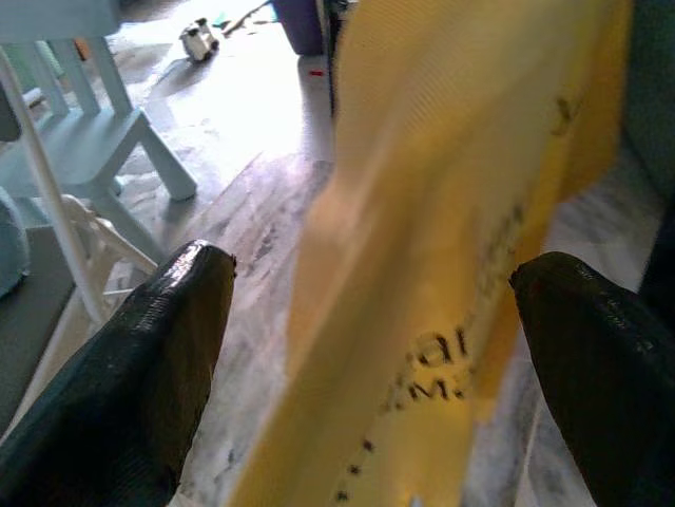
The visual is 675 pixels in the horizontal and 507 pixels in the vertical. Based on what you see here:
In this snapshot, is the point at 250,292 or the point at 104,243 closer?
the point at 104,243

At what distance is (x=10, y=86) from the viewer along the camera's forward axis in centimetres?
43.1

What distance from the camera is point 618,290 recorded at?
3.06 inches

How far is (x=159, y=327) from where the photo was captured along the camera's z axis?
6.5cm

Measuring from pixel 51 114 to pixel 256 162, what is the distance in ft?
1.659

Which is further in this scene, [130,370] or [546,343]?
[546,343]

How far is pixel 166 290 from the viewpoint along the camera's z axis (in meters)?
0.073

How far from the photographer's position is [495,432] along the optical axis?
74.4cm

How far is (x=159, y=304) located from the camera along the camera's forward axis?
0.225ft

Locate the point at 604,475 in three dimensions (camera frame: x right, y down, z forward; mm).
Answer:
(45, 38, 71)

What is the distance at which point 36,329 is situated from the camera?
0.493m

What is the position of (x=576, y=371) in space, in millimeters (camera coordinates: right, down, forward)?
(43, 22, 78)

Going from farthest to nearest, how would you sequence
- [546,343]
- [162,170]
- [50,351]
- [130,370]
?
[162,170] → [50,351] → [546,343] → [130,370]

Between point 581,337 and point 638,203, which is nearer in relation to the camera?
point 581,337

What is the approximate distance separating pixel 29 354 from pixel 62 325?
44mm

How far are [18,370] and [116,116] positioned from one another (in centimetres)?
69.1

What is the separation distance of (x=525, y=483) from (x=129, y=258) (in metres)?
0.719

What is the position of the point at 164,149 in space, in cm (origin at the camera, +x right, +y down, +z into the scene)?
(-43.3, -24.6, 104.8)

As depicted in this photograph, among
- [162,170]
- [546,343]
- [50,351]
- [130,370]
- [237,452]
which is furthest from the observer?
[162,170]

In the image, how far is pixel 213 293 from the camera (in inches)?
3.43

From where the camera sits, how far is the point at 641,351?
0.064 metres

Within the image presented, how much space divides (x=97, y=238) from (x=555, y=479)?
0.783m

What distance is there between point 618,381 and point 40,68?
120.0 centimetres
